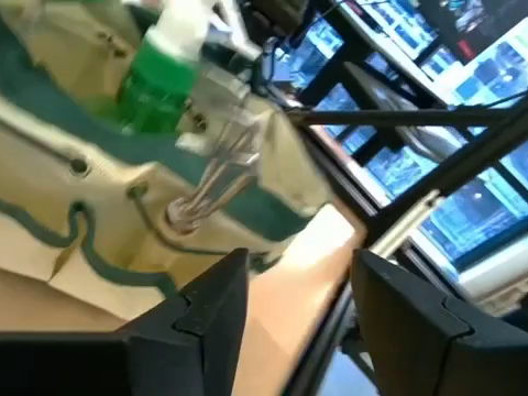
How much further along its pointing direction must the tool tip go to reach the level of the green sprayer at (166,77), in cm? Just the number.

7.6

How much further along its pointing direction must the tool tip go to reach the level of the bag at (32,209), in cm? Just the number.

3.8

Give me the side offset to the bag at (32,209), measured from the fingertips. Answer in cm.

left by 10.6

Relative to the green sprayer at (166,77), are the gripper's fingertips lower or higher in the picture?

lower

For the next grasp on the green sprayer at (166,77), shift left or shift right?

left

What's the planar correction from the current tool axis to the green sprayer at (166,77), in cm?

left by 5.6, up by 5.3

